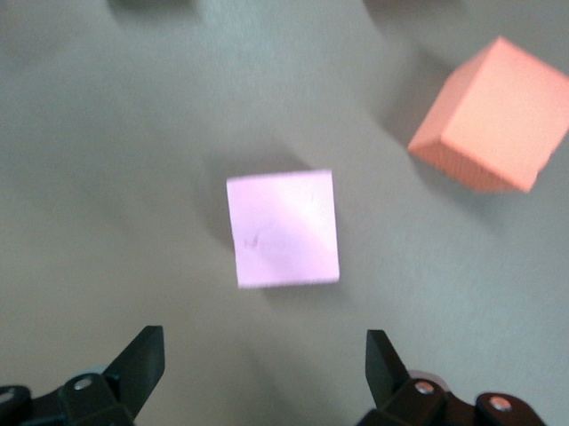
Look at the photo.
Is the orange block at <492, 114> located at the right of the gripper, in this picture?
Yes.
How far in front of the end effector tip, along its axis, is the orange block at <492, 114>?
1.4 inches.
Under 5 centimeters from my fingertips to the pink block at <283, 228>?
No.
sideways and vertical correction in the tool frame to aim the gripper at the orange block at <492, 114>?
4.9 inches right and 4.6 inches up.
